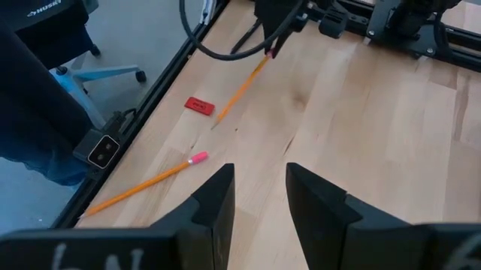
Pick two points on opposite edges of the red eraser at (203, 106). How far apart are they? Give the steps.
True span ≈ 5.1 cm
Opposite edges: (187, 100), (213, 111)
Span in pixels = √((213 - 187)² + (111 - 100)²) = 28 px
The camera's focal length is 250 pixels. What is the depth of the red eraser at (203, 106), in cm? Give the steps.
Distance = focal length × true span / span in pixels = 250 × 5.1 / 28 = 45.5 cm
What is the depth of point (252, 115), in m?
0.42
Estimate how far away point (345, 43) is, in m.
0.49
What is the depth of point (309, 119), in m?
0.41
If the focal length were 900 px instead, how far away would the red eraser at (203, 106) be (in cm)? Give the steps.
Distance = focal length × true span / span in pixels = 900 × 5.1 / 28 = 163.9 cm
